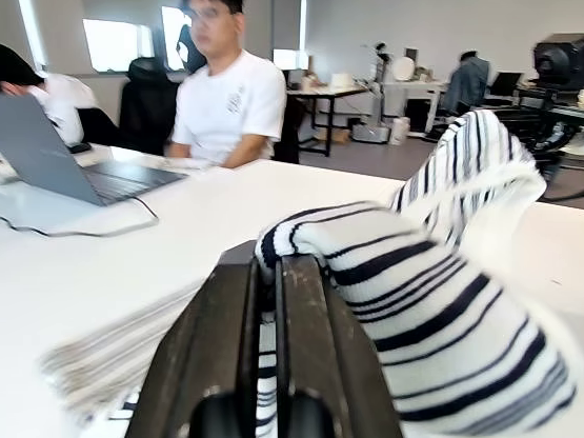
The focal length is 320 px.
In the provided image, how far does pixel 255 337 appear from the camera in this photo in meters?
0.062

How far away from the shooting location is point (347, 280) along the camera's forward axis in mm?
87

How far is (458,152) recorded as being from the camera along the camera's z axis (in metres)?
0.167

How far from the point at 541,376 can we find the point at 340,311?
7.2cm

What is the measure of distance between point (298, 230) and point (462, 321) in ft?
0.183

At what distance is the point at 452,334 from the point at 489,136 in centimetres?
11.6

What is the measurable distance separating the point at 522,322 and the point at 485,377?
0.070ft

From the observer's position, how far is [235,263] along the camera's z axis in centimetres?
8.0

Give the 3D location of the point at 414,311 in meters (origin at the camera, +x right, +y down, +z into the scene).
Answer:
(0.035, 0.027, 0.093)

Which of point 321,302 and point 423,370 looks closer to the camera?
point 321,302

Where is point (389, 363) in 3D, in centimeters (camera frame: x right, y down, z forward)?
(2.9, 4.3, 9.3)

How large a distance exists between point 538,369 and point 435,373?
0.031m

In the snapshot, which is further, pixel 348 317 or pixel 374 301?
pixel 374 301

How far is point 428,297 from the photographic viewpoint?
0.095 metres

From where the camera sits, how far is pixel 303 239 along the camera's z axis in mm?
86

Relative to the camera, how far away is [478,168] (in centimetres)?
15.8

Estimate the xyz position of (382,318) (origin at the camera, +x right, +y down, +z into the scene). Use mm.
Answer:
(26, 29, 93)

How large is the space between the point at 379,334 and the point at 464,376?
0.087 feet

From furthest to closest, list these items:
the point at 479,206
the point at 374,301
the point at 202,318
the point at 479,206, the point at 374,301, the point at 202,318

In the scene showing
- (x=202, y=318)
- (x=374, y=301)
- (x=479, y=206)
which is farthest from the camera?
(x=479, y=206)

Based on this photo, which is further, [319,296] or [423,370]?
[423,370]

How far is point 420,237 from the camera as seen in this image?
0.345 feet

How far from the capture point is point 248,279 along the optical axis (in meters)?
0.075
